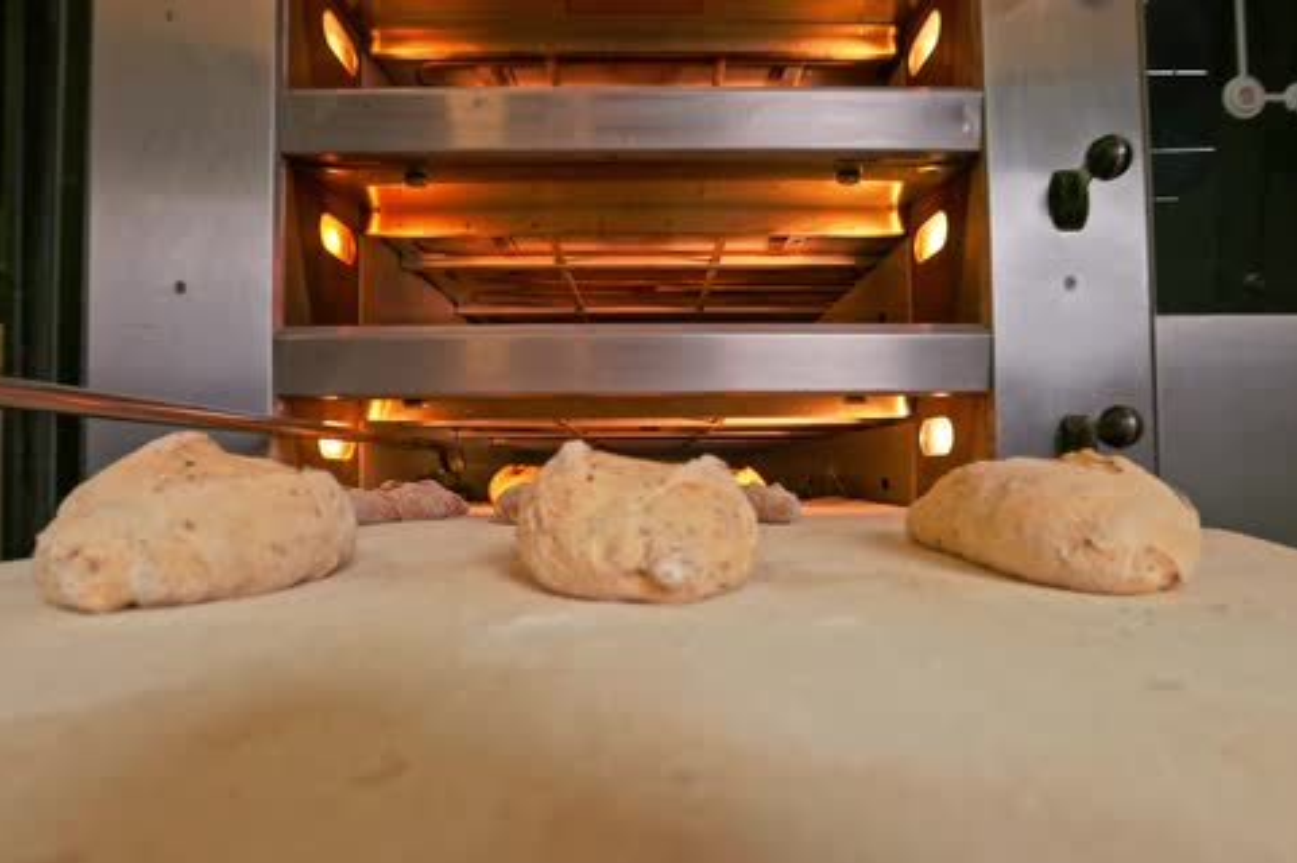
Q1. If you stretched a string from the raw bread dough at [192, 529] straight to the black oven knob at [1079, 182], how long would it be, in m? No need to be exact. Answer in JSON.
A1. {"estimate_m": 0.74}

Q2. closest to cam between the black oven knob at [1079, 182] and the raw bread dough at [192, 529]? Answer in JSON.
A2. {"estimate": "raw bread dough"}

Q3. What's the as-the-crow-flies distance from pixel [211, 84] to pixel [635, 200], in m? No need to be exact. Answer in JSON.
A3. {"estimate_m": 0.41}

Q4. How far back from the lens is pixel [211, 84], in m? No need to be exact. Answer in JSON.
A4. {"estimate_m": 0.67}

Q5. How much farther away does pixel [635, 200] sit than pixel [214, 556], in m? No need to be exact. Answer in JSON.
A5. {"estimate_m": 0.42}

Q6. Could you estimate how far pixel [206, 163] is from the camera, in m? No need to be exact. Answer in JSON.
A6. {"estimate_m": 0.66}

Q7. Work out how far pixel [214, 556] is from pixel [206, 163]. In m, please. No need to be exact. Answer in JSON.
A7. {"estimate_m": 0.48}

